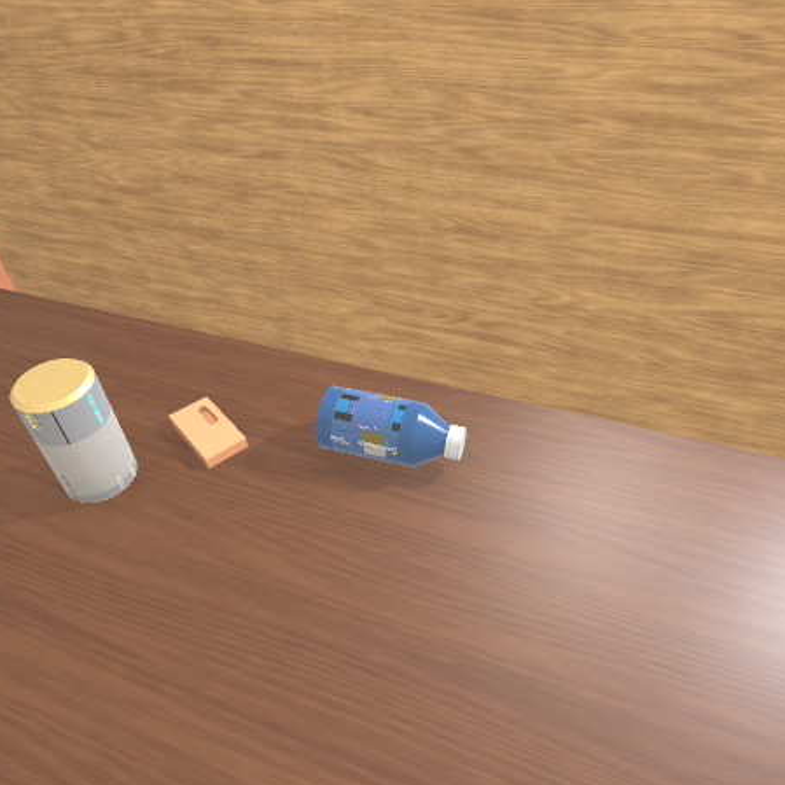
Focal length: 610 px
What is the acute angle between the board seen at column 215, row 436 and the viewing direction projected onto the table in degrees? 39°
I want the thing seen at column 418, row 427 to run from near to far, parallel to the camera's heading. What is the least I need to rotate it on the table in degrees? 71°
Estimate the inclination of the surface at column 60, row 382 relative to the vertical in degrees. 90°
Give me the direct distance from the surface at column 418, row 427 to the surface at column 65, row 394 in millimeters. 289 millimeters
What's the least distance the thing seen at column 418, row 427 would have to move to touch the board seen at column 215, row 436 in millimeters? 75 millimeters
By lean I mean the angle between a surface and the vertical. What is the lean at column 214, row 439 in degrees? 90°
